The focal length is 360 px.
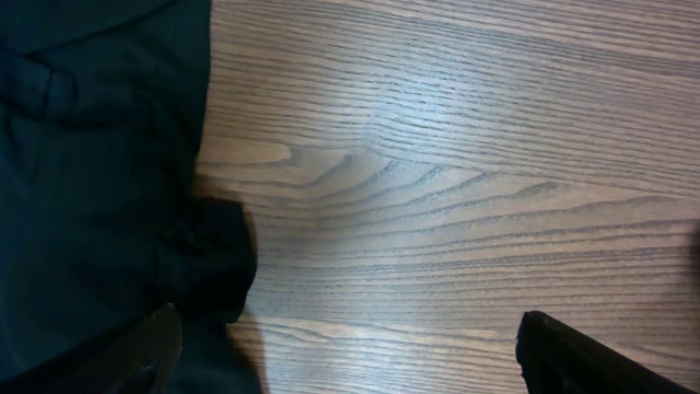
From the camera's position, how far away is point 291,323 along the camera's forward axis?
0.257 m

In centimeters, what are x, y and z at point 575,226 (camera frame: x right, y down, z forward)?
(16.4, 2.1, 25.8)

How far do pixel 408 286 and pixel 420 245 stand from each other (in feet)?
0.103

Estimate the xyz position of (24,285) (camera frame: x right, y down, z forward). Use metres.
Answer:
(-0.194, 0.052, 0.208)

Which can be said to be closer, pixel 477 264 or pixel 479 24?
pixel 479 24

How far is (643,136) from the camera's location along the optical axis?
0.814ft

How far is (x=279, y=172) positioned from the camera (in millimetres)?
234

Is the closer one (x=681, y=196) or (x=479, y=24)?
(x=479, y=24)

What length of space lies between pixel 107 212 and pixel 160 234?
34mm

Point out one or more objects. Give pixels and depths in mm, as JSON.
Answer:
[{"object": "black garment", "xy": [89, 164], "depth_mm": 198}]

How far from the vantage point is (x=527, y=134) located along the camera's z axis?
0.794ft

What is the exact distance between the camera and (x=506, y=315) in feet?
0.882

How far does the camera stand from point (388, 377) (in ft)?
0.891

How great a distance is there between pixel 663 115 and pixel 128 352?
0.329 meters

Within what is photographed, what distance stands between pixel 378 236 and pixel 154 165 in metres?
0.148

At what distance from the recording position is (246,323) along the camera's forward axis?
0.834ft

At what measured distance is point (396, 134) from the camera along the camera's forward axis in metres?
0.235

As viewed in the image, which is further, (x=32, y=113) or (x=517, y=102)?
(x=517, y=102)
